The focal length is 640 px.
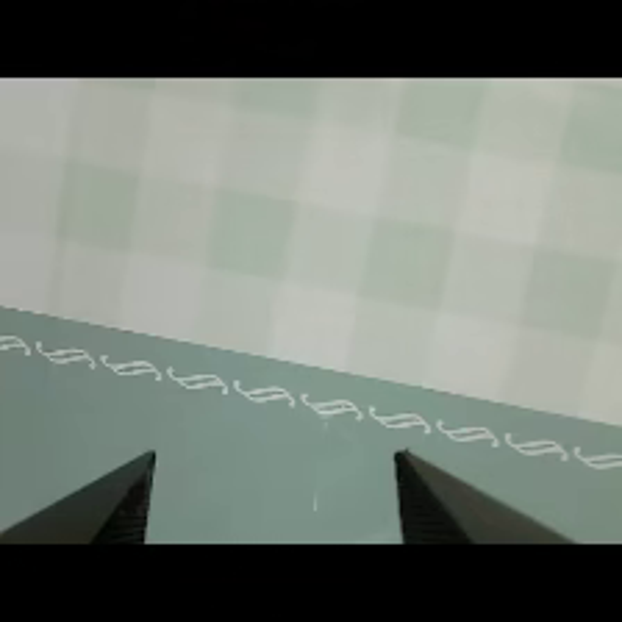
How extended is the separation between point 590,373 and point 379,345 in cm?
11.0

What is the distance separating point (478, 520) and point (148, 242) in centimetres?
23.8

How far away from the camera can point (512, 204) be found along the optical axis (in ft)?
1.053

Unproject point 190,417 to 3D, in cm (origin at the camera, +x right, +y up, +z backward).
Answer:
(-4.3, -3.9, -34.2)

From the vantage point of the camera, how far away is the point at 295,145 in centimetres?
32.3

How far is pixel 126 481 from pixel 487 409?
8.92 inches

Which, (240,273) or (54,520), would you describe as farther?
(240,273)

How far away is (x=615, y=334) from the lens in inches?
12.90

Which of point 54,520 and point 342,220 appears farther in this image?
point 342,220

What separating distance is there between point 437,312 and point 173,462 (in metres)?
0.162

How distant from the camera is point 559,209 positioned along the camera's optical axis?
32.0 centimetres

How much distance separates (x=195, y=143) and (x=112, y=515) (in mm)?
224

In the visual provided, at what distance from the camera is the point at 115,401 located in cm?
34.3

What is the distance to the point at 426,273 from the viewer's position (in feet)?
1.077

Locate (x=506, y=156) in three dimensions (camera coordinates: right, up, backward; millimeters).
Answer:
(118, 94, -318)

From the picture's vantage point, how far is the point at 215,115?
1.059ft

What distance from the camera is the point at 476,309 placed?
330 mm

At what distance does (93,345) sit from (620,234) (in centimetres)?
27.7

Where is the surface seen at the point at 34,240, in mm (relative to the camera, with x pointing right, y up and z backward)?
(-124, 55, -335)

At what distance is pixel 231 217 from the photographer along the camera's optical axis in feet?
1.080
